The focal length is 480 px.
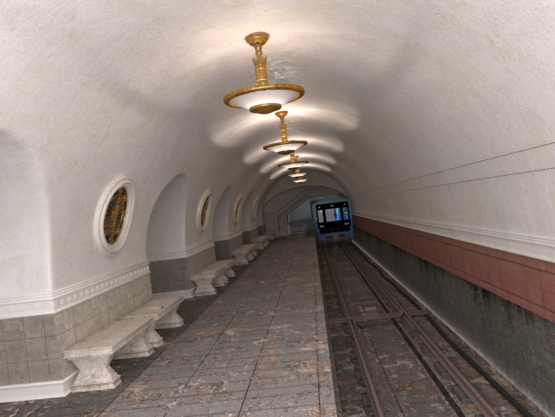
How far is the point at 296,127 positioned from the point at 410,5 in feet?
28.5

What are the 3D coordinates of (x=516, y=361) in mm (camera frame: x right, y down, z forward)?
(3309, 2122, 6661)

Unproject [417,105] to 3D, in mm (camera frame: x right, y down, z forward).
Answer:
(2021, -1495, 6962)

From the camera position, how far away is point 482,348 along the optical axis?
8.07 metres

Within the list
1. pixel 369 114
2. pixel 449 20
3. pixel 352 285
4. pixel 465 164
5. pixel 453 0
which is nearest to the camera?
pixel 453 0

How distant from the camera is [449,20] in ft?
14.2

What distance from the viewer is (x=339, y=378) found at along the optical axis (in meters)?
7.93

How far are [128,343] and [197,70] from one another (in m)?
3.99

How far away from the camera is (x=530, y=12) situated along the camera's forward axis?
3.48 meters

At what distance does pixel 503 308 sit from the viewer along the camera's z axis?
6881 mm

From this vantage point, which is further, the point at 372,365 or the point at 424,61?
the point at 372,365

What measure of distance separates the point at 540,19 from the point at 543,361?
4179 mm

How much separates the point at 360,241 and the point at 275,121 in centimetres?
1694

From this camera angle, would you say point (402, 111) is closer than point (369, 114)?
Yes

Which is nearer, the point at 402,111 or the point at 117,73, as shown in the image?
the point at 117,73

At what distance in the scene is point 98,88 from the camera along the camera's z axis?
514 centimetres

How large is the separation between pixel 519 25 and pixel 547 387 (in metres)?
4.36

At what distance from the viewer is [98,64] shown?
4783 mm

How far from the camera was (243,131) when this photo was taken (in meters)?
11.4

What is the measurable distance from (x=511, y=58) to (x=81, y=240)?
5.40 m

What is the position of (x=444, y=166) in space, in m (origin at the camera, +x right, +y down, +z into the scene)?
(2.74, -0.69, 7.92)

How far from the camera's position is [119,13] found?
4.27m

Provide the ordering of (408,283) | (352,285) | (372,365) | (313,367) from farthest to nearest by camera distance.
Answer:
(352,285) → (408,283) → (372,365) → (313,367)
